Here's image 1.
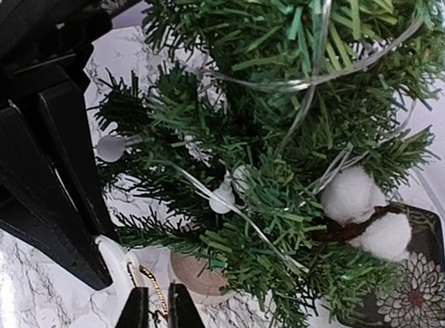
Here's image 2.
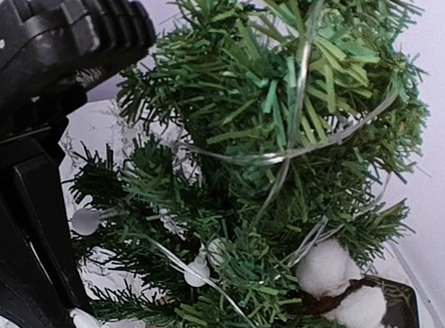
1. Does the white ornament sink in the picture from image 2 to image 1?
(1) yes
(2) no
2
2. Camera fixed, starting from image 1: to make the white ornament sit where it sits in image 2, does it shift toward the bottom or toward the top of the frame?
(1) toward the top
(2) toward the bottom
2
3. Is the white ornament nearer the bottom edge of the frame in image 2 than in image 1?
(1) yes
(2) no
1
